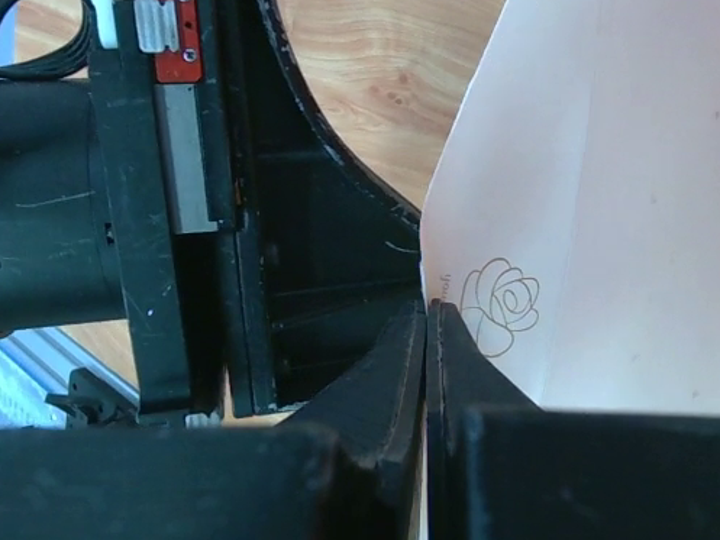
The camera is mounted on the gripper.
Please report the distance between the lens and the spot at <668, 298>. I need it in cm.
Maybe 19.5 centimeters.
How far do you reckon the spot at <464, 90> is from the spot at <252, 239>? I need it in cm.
Best guess: 18.6 centimeters.
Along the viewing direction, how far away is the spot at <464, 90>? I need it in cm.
Its depth is about 29.0 centimeters.
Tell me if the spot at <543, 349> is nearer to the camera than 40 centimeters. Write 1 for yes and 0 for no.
1
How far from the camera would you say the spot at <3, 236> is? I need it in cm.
Approximately 12.9 centimeters.
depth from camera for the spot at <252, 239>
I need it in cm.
Its depth is about 13.8 centimeters.
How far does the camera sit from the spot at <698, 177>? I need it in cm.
About 18.8 centimeters from the camera.
